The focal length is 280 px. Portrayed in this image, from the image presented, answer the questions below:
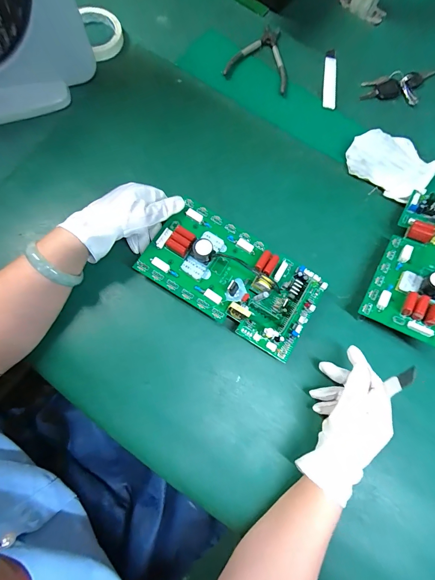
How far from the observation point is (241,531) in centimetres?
33.1

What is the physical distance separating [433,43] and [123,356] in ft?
2.68

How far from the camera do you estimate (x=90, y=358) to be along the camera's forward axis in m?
0.36

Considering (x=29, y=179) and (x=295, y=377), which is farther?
(x=29, y=179)

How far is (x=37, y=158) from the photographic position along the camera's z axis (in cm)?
42.8

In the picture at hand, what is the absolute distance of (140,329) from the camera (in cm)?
37.9

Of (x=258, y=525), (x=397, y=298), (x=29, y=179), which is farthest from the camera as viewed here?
(x=29, y=179)

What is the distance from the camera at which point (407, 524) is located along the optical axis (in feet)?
1.15

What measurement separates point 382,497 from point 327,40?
2.449 feet

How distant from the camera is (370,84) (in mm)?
511

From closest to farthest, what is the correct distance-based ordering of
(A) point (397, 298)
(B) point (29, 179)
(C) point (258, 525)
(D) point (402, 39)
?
1. (C) point (258, 525)
2. (A) point (397, 298)
3. (B) point (29, 179)
4. (D) point (402, 39)

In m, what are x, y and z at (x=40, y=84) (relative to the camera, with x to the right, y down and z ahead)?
(-0.255, -0.296, 0.410)

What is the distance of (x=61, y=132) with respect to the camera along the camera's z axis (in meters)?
0.44

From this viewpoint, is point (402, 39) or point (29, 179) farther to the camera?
point (402, 39)

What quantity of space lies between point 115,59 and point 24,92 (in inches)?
6.23

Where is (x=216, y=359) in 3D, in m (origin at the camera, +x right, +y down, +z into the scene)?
(-0.001, 0.091, 0.374)

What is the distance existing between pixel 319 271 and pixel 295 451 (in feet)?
0.79

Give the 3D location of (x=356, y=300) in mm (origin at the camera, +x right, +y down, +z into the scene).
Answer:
(198, 14, 408)

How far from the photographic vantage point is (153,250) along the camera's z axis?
37.1 cm

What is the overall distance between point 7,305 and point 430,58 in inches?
33.31

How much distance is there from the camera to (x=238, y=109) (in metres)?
0.47

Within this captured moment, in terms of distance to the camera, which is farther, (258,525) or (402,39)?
(402,39)

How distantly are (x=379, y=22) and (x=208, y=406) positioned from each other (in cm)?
77.0
